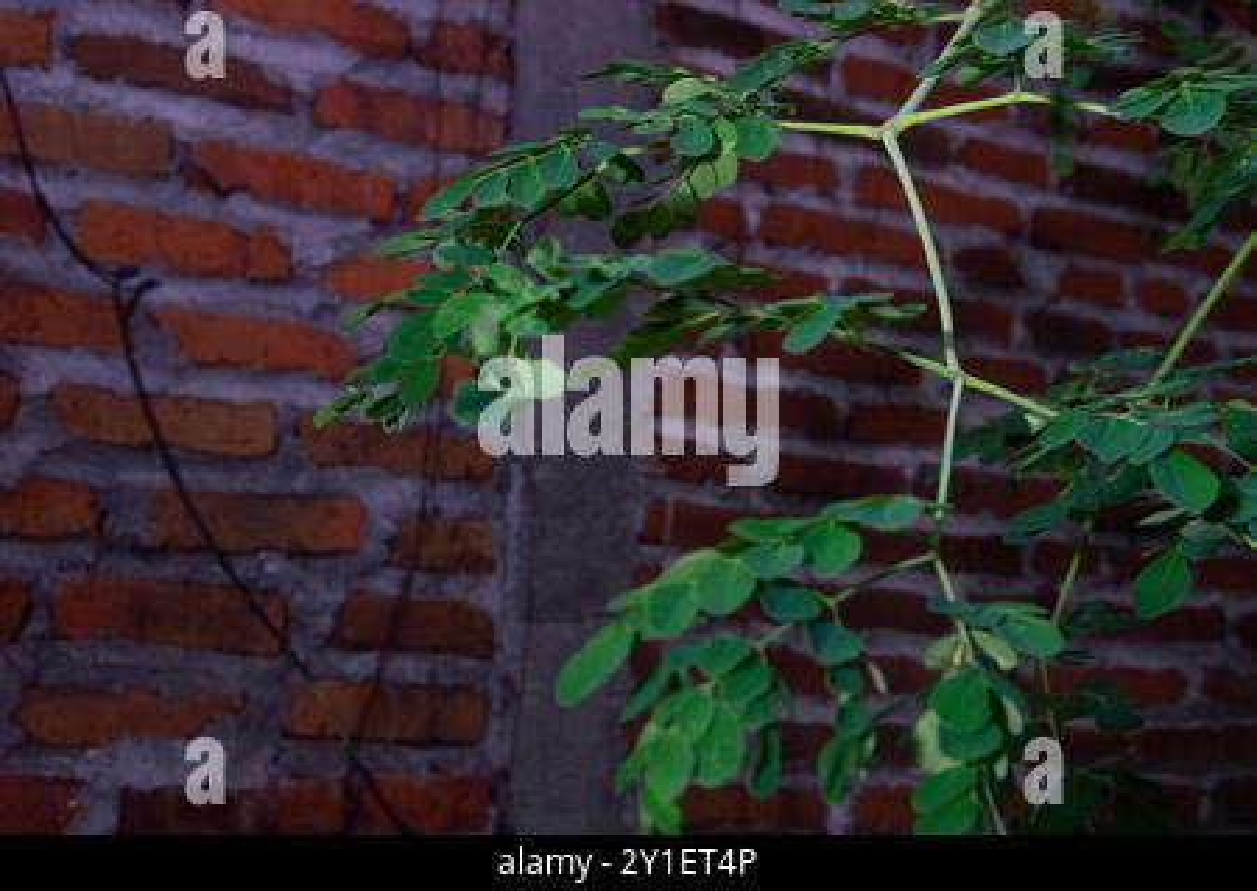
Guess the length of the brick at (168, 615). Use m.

Around 0.205 meters long.

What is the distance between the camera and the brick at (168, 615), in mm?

It's 2131 millimeters away.

